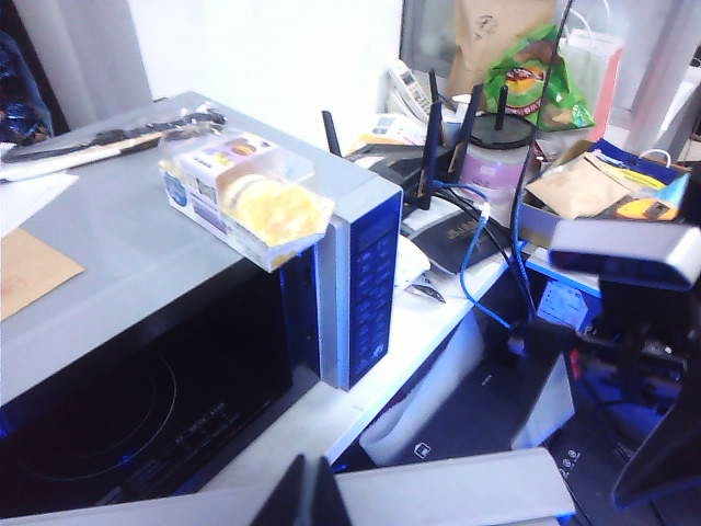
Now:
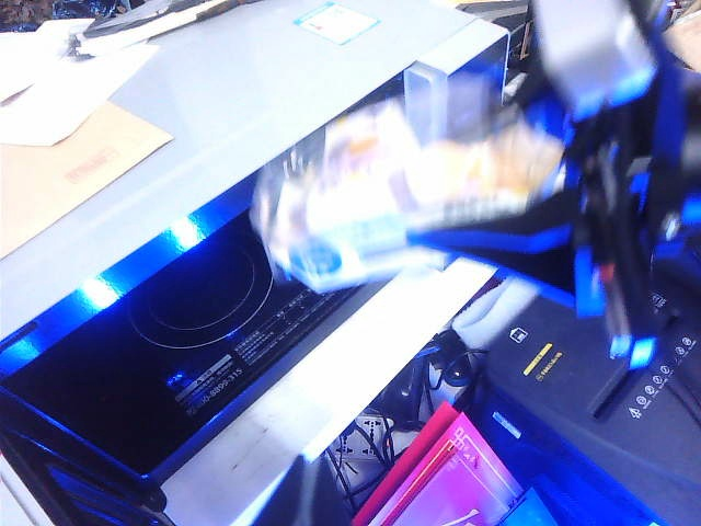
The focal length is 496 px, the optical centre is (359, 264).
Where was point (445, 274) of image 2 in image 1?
[349, 395]
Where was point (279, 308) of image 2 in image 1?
[179, 433]
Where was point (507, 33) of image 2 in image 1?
[400, 189]
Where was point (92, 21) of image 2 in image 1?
[12, 146]
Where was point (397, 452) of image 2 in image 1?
out of view
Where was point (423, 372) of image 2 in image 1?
hidden
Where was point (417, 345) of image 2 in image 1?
hidden
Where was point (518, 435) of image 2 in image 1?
out of view
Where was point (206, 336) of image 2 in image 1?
[96, 466]
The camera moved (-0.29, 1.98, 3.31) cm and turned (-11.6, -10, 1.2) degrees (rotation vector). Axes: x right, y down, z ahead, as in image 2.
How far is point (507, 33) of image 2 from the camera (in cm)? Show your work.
In image 1: (400, 189)
Lens distortion: small
Corrected for the turn = (400, 189) rotated by (11.6, 10, -1.2) degrees = (492, 75)
Disparity in y = 75 - 33 = 42 px
Pixels from centre = 75 - 264 = -189 px
Depth = (focal length * move down - pixels from centre * move ahead) / disparity = (496 * 1.98 - (-189) * 3.31) / 42 = (982.08 - (-625.59)) / 42 = 1607.67 / 42 = 38.3 cm
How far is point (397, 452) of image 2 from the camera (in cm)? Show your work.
In image 1: out of view, so can't triangulate
Depth by eye ≈ 85.2 cm
